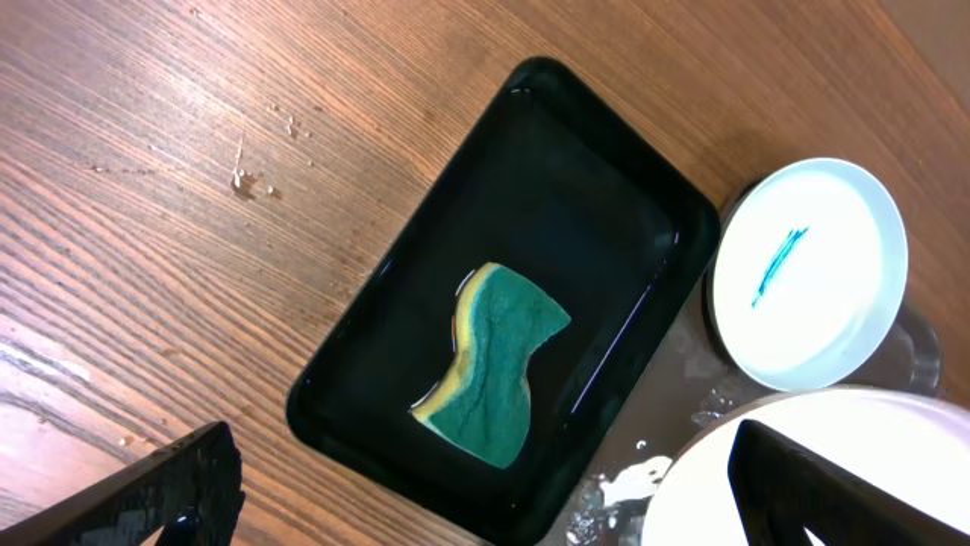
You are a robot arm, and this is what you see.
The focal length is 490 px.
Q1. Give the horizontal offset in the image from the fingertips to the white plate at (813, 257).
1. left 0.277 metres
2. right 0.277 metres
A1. 2

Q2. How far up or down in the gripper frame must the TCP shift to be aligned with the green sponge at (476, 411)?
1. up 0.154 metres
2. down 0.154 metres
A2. 2

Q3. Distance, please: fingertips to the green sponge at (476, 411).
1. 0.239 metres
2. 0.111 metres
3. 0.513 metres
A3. 1

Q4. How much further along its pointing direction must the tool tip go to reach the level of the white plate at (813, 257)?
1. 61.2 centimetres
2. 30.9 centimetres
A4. 2

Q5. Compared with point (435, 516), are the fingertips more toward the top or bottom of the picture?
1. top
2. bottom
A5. 1

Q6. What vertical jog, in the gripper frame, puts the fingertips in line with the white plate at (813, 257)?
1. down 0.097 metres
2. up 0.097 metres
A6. 1

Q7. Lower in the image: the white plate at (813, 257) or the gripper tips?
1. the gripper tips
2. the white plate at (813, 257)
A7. 1

